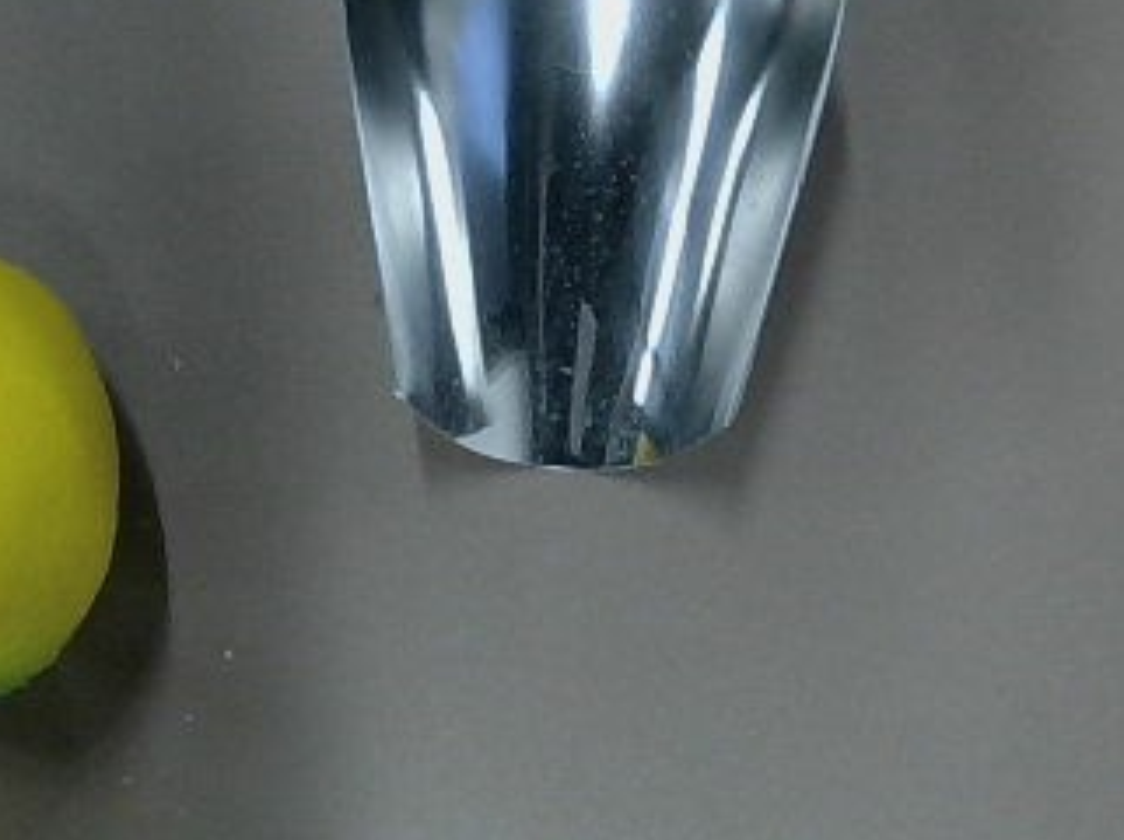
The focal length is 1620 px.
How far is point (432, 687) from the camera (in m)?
0.356
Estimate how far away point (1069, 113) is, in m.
0.350
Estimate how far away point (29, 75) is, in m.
0.356
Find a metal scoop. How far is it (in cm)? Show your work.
Position in the image: (593, 106)
Endpoints: (348, 43), (838, 43)
Size in the image = 838 - 348 = 490 px
Actual size: about 9.7 cm
Depth = focal length * actual size / size in the image = 1620 * 9.7 / 490 = 32.1 cm
